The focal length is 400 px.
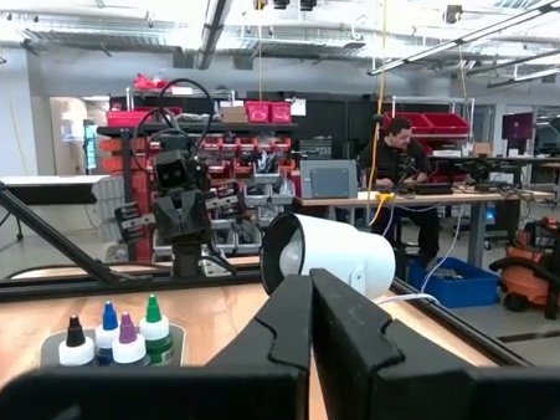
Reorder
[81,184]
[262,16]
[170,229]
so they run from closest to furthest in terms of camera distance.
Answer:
[170,229] → [81,184] → [262,16]

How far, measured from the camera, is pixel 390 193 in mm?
2563

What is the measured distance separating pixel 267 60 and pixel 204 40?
0.83m

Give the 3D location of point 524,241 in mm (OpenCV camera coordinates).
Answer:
(1624, 211, 2692)

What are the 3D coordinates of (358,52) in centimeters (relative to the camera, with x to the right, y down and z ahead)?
(96.2, -193.5, 499.2)

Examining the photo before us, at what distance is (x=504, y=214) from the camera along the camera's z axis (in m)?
3.83

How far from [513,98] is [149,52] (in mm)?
4826

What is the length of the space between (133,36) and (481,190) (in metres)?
4.04

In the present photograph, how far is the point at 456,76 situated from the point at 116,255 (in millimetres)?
4982

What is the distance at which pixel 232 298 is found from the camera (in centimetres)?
70.2

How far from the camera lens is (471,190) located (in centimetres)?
300.9

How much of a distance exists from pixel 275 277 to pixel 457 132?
4.03m

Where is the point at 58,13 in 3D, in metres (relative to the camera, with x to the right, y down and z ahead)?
(-2.349, -2.089, 4.206)

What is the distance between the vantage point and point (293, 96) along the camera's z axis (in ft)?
16.63

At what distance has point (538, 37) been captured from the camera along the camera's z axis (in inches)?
196.79

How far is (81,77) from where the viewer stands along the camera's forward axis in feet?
15.71

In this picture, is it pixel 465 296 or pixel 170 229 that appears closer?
pixel 170 229

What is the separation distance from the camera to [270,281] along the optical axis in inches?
20.85

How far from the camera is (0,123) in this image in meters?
4.61

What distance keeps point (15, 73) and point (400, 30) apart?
4518 mm

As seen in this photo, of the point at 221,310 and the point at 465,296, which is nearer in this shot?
the point at 221,310

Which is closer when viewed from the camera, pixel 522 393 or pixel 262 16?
pixel 522 393

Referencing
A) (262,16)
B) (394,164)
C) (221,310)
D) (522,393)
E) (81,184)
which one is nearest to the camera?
(522,393)
